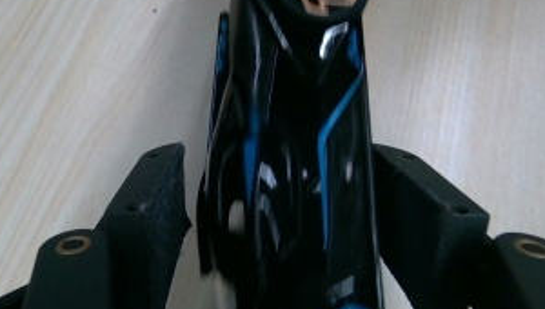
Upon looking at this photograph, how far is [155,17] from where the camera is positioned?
15.9cm

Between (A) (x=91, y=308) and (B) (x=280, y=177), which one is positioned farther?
(B) (x=280, y=177)

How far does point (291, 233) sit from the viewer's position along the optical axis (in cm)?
7.3

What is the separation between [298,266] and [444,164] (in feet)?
0.296

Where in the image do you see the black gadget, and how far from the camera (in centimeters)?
(293,139), 7.4 centimeters

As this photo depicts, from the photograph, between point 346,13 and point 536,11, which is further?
point 536,11

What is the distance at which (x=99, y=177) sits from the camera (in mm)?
137

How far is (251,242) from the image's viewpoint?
0.242 ft

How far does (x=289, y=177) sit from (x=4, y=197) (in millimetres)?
117

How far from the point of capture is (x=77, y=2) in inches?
6.34

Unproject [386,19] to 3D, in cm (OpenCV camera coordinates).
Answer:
(4.5, -5.4, 16.0)

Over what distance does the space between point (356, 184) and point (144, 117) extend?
0.317 ft

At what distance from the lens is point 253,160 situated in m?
0.075

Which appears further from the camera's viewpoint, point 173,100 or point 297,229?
point 173,100

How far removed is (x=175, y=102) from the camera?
0.483 feet

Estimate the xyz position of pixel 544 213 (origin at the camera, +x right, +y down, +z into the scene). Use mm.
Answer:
(89, 19, 137)

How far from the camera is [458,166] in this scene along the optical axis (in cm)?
14.1
